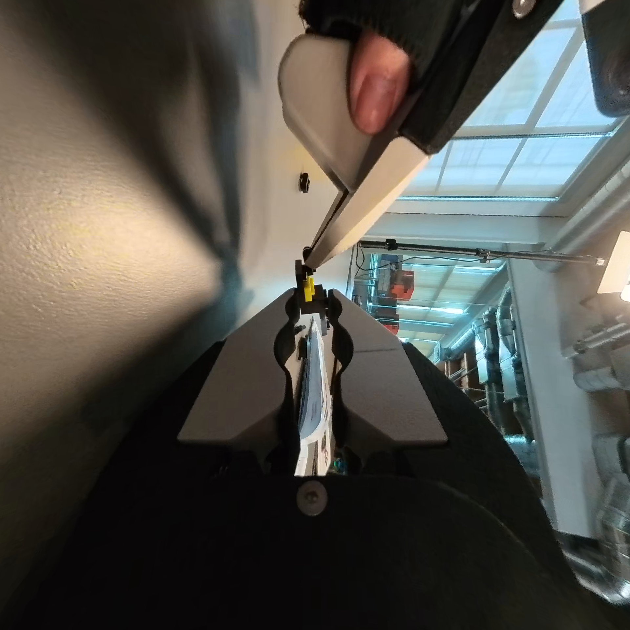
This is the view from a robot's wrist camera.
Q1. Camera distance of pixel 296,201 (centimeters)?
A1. approx. 19.8 cm

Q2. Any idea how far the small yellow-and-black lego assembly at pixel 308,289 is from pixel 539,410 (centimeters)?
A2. approx. 331.7 cm

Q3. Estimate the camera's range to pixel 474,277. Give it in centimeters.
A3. approx. 461.1 cm

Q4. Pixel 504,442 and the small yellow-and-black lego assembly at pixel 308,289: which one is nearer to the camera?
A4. pixel 504,442

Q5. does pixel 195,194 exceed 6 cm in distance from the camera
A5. yes

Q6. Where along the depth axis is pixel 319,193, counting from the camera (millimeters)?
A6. approx. 264 mm

